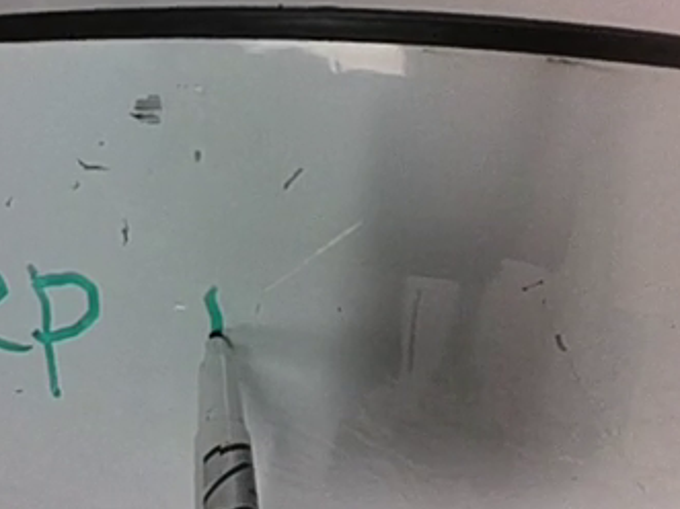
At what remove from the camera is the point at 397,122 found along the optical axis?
12.0 centimetres

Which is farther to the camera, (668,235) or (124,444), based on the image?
(124,444)

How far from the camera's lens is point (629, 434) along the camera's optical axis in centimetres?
14.1

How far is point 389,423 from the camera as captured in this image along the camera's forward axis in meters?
0.149

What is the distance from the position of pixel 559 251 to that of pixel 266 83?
2.40 inches

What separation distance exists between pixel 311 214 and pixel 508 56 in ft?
0.150

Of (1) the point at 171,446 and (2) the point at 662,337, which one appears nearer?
(2) the point at 662,337

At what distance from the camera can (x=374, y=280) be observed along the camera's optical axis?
0.135 m

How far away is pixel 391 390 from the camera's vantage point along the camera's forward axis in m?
0.145

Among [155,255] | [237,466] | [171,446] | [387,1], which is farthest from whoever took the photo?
[387,1]

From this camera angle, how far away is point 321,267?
13.5 centimetres

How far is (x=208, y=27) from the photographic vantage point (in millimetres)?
118

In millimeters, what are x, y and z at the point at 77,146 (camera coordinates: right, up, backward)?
(-52, 21, -132)

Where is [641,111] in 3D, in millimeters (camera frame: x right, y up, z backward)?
(52, 23, -112)

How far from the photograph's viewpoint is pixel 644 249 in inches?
4.84

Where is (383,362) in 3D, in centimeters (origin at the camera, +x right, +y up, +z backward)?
(0.9, -2.2, -14.2)

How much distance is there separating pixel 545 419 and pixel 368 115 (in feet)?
0.240

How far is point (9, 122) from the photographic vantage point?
0.132m

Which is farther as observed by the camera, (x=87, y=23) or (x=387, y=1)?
(x=387, y=1)

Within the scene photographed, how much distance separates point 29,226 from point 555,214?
10.7 centimetres

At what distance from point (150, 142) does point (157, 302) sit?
1.40 inches

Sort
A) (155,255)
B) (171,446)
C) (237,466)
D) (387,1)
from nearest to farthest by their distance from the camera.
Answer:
(237,466), (155,255), (171,446), (387,1)

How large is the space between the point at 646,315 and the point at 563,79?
0.160 ft
